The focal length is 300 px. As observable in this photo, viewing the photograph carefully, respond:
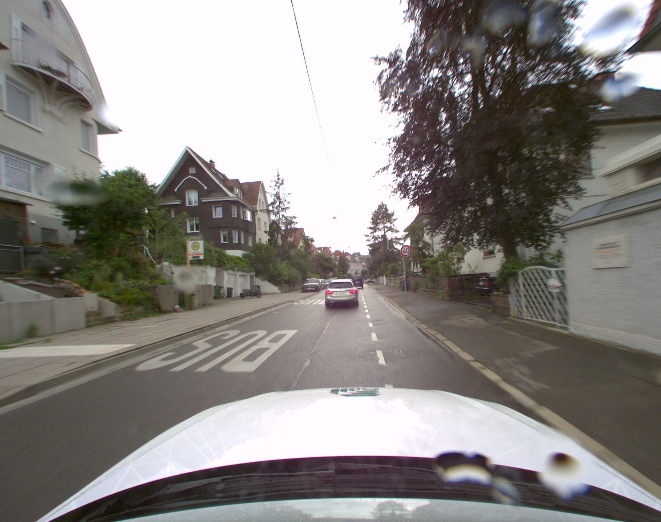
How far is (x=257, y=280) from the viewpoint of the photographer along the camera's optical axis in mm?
34987

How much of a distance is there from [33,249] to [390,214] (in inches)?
2242

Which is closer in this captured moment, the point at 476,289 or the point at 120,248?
the point at 476,289

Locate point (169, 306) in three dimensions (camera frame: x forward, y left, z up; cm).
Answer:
(1337, 689, -197)

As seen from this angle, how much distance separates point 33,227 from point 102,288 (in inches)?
207

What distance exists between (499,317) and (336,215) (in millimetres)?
24617

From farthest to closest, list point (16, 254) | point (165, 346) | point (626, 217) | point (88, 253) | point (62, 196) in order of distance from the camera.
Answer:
point (88, 253) > point (62, 196) > point (16, 254) > point (165, 346) > point (626, 217)

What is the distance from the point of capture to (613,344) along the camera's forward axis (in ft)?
14.6

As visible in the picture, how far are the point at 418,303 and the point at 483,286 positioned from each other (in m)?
3.12

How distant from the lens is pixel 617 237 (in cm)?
447

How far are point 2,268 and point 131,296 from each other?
3.79 meters

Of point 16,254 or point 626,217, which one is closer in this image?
point 626,217

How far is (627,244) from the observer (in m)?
4.31

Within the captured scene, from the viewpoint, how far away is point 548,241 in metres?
7.92

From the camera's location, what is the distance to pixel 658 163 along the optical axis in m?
4.09

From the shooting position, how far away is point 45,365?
505cm

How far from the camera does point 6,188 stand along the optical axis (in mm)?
13072

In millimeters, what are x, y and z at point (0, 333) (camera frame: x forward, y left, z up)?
(7748, 7929, -1747)

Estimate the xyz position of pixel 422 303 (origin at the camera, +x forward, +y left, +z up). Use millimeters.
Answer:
(13261, -4245, -1920)

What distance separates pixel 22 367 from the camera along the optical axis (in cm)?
509

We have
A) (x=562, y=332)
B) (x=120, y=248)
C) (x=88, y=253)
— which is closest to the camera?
(x=562, y=332)

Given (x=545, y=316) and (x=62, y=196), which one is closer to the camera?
(x=545, y=316)

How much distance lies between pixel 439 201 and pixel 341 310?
7668 mm
